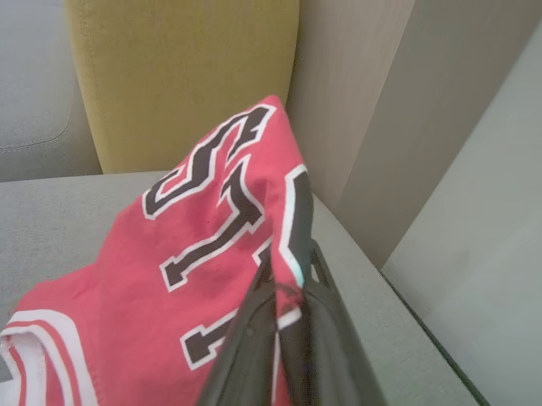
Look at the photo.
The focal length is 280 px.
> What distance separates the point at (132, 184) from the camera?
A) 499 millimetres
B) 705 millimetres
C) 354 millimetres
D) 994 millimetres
C)
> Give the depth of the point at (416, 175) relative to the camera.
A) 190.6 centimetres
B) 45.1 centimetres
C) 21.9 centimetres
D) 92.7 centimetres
B)
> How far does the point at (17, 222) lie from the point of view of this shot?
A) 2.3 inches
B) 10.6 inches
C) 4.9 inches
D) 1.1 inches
B)
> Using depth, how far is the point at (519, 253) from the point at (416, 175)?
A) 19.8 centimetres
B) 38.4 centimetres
A)
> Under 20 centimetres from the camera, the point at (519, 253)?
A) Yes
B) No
B)
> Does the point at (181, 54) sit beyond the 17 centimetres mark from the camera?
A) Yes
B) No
A)
